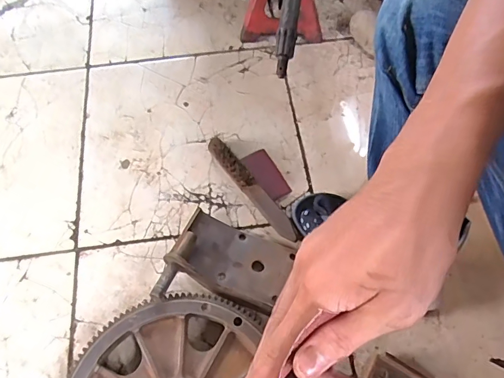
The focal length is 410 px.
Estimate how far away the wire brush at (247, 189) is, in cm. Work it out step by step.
Edge pixels: (210, 140), (297, 241)
Physical size across the view: about 23.0 cm
Apparent size = sqrt((297 - 210)^2 + (241 - 140)^2) = 133 px
Depth = focal length * physical size / apparent size = 410 * 23.0 / 133 = 70.9 cm
